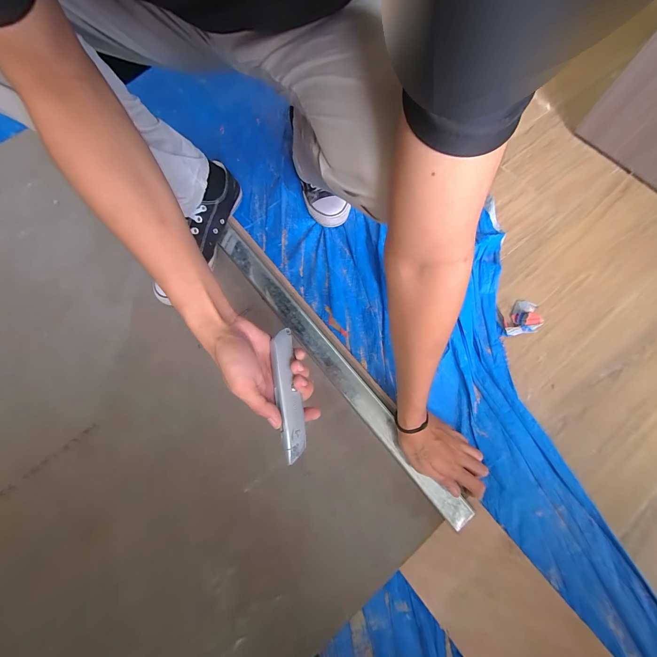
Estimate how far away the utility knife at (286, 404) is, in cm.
32.4
